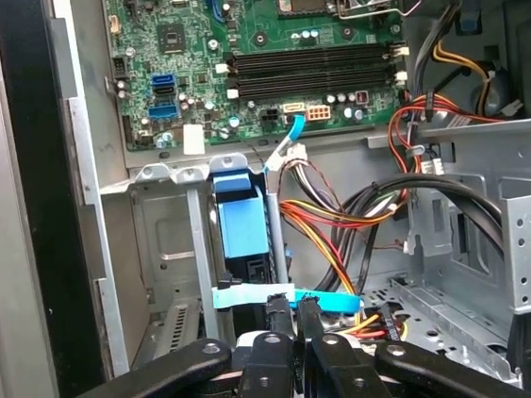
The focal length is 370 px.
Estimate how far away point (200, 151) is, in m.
0.256
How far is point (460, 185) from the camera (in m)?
0.249
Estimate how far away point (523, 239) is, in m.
0.191
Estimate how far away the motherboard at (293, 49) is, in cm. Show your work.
True size ≈ 24.2 cm
Edge pixels: (111, 49), (405, 49)
Apparent size = 405 − 111 = 294 px
Distance = focal length × true size / apparent size = 370 × 24.2 / 294 = 30.5 cm
